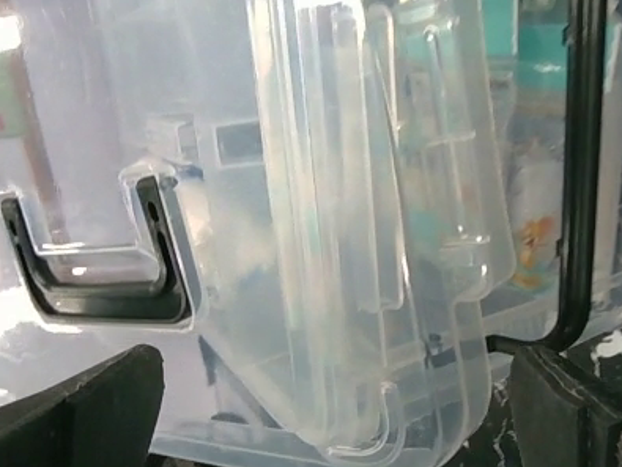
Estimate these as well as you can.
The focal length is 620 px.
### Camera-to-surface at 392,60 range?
0.124 m

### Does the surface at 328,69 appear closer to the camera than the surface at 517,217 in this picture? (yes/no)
Yes

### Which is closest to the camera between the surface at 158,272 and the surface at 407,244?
The surface at 407,244

